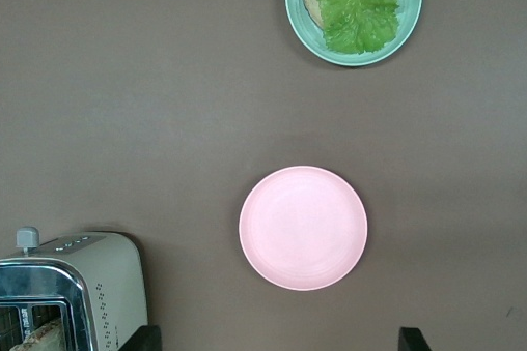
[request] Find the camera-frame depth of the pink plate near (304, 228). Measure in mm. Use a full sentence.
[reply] The camera is separated from the pink plate near (304, 228) by 641 mm.
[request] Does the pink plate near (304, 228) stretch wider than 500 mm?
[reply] no
